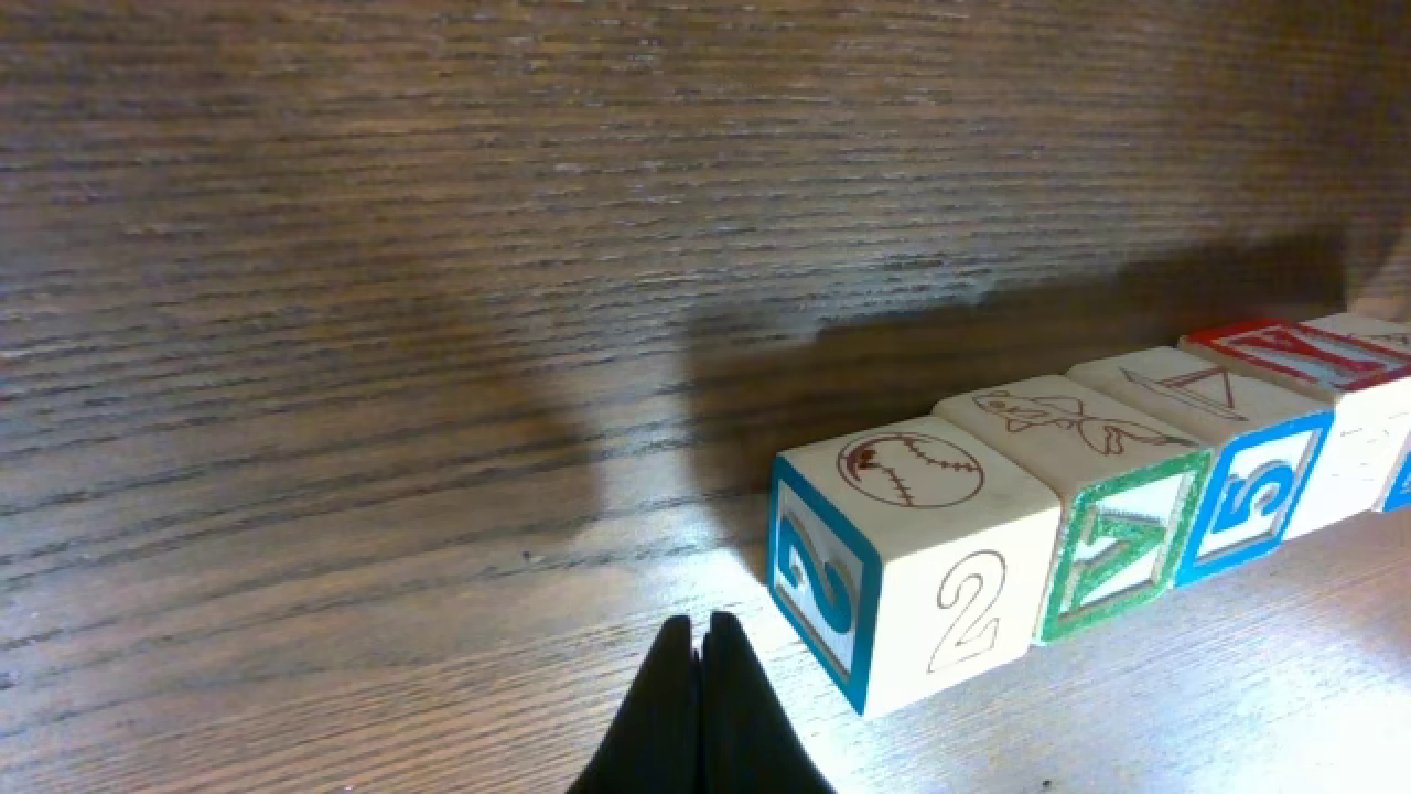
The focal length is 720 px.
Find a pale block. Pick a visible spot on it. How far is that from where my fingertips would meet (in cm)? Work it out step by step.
Where the fingertips would meet: pixel (700, 651), depth ≈ 9.5 cm
Pale block: pixel (1266, 426), depth ≈ 10.7 cm
Forward = object depth - fingertip depth = 10.7 - 9.5 = 1.2 cm
Right of the fingertips ≈ 8.6 cm
Down from the fingertips ≈ -2.9 cm
Distance = sqrt(forward^2 + right^2 + down^2) = sqrt(1.2^2 + 8.6^2 + (-2.9)^2) = 9.2 cm
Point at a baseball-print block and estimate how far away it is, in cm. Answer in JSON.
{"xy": [913, 521], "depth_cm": 9.1}
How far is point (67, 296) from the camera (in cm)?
7.0
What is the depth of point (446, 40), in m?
0.074
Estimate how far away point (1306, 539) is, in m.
0.205
